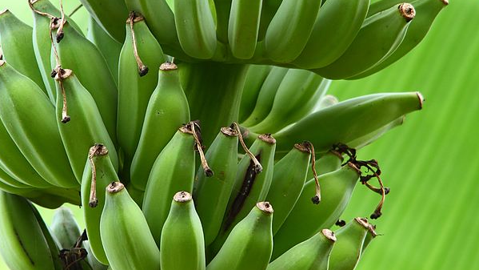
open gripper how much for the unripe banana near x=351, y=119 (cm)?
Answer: around 3 centimetres
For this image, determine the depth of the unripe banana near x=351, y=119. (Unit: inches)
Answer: around 32 inches
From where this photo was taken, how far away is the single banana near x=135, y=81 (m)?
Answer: around 0.74 metres
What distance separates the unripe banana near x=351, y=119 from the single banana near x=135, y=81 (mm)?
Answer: around 180 millimetres
